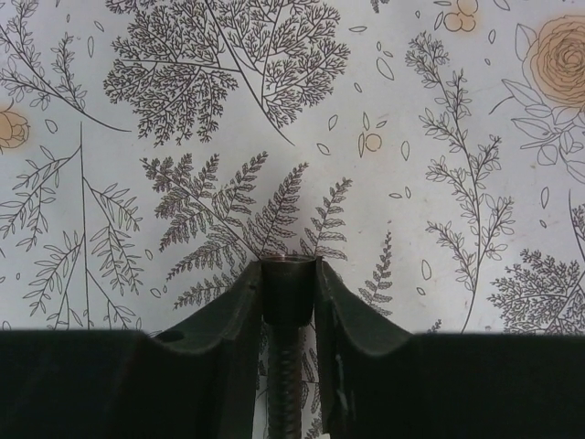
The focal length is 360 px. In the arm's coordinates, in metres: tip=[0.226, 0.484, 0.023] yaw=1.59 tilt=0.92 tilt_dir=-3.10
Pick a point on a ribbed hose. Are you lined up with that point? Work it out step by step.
Ribbed hose: pixel (288, 384)
Spot straight below the gripper: (289, 269)
Gap right in the picture ≈ 0.000 m
Gap up in the picture ≈ -0.045 m
Picture right, in the arm's axes = (cos(yaw), sin(yaw)) = (cos(1.59), sin(1.59)) = (-0.019, 1.000)
Picture up, in the arm's axes = (-sin(yaw), cos(yaw)) = (-1.000, -0.019)
Move = gap right × picture right + gap up × picture up = 0.000 × (-0.019, 1.000) + (-0.045) × (-1.000, -0.019) = (0.045, 0.001) m
Target = tip + move = (0.226, 0.484) + (0.045, 0.001) = (0.271, 0.485) m
Length of the move = √(0.045² + 0.001²) = 0.045 m
Lined up (within 0.02 m)? 0.045 ≥ 0.02, so no
